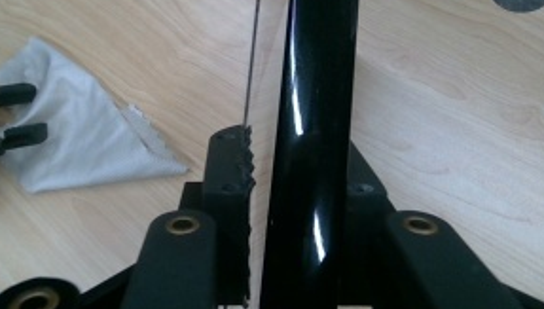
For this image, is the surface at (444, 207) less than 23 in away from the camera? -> Yes.
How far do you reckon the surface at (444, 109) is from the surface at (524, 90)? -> About 2.4 in.
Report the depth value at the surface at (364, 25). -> About 14.5 in.
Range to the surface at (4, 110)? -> About 17.0 in.
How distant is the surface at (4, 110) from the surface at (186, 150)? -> About 8.9 in.
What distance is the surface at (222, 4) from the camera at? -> About 15.8 in.
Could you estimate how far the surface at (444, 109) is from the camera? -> About 13.6 in.
